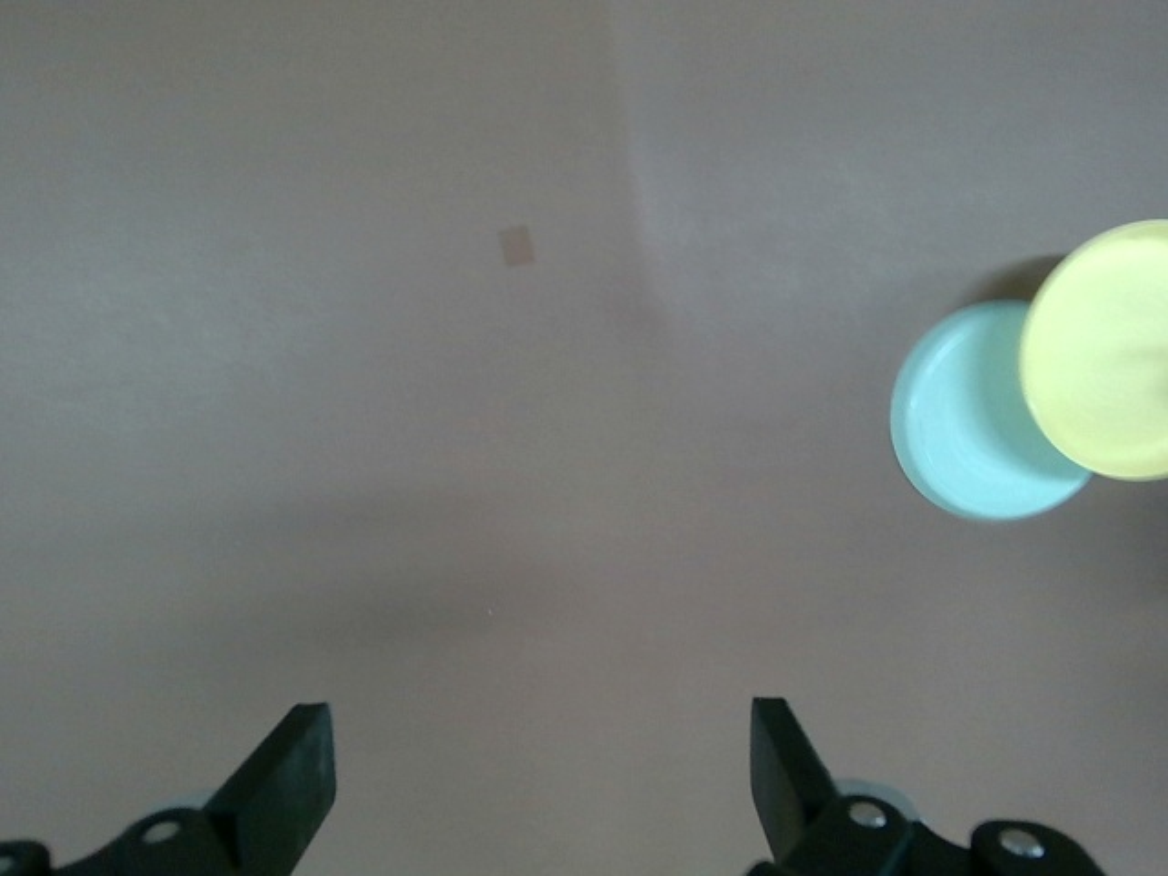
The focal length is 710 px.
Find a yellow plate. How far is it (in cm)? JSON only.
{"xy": [1092, 364], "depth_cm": 54.0}
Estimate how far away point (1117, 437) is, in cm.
54.4
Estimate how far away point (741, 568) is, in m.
0.598
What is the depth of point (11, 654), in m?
0.616
